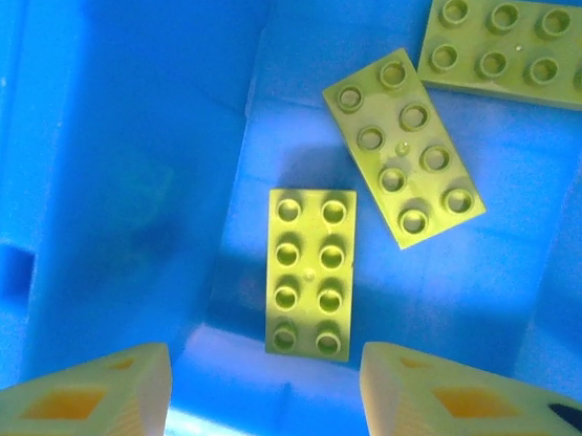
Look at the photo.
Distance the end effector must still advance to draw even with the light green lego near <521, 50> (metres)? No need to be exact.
0.08 metres in the pointing direction.
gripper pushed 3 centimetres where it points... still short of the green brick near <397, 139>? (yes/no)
Yes
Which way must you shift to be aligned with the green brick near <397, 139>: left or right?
Hmm, right.
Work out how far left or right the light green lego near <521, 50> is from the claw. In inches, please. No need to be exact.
3 inches right.
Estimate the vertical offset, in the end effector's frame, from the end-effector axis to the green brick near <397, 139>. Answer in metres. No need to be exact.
The gripper should go 0.03 metres up.
